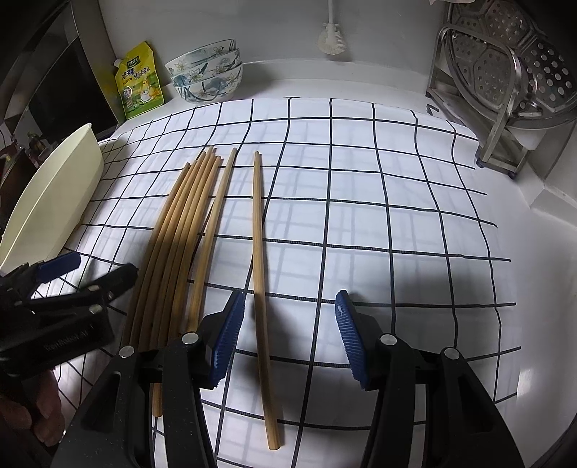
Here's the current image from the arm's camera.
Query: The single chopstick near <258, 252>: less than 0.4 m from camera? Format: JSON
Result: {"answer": true}
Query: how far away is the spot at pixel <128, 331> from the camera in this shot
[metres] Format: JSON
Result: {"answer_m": 0.126}
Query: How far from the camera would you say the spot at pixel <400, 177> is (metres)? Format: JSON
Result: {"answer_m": 0.176}
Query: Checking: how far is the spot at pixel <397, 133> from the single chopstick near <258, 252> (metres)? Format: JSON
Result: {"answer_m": 0.191}
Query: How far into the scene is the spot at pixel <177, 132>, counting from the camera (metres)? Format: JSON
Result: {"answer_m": 0.248}
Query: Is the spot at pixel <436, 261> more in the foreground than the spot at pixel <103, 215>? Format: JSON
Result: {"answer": true}
